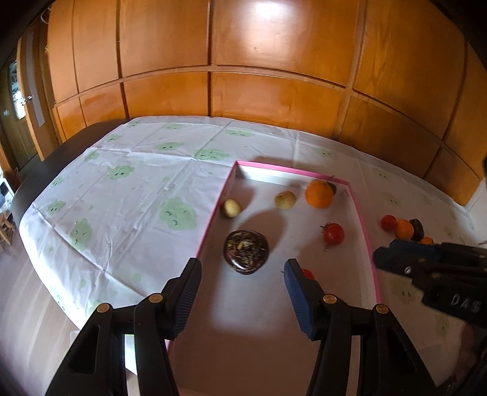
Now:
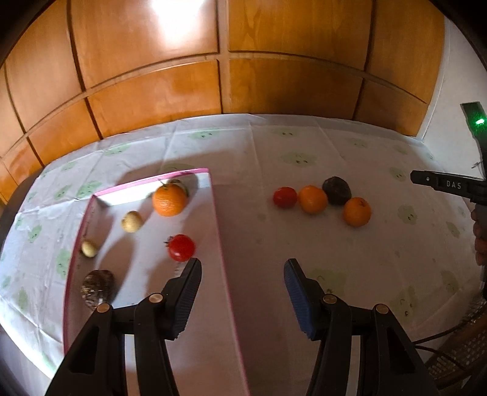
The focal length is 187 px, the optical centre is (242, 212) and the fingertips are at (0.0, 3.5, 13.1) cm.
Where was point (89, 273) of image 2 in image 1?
[240, 231]
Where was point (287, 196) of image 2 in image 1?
[391, 221]
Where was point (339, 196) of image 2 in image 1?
[417, 234]
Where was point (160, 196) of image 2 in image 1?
[317, 190]
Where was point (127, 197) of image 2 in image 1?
[268, 178]
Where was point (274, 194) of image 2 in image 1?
[383, 217]
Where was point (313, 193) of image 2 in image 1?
[406, 225]
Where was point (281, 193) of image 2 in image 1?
[388, 218]
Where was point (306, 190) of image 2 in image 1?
[401, 222]
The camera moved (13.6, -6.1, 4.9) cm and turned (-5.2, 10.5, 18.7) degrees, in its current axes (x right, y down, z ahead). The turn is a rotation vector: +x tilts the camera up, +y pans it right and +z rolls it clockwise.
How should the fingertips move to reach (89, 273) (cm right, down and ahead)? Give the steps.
Match in image 1: (240, 231)
Lens distortion: too large to triangulate
Depth ~ 14.7 cm
Right of the camera ~ -16.9 cm
Down from the camera ~ 6.7 cm
From the fingertips = (right, down, depth) - fingertips = (-16.9, 6.7, 14.7) - (0.0, 3.5, 13.1) = (-16.9, 3.2, 1.6) cm
Between the fingers? no
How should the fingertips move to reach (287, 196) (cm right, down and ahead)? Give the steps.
Match in image 1: (391, 221)
Lens distortion: too large to triangulate
Depth ~ 22.8 cm
Right of the camera = (x - centre x) * depth / focal length = (287 - 242) * 22.8 / 187 = 5.5 cm
Down from the camera = (y - centre y) * depth / focal length = (196 - 212) * 22.8 / 187 = -2.0 cm
From the fingertips = (right, down, depth) - fingertips = (5.5, -2.0, 22.8) - (0.0, 3.5, 13.1) = (5.5, -5.5, 9.7) cm
Between the fingers? no
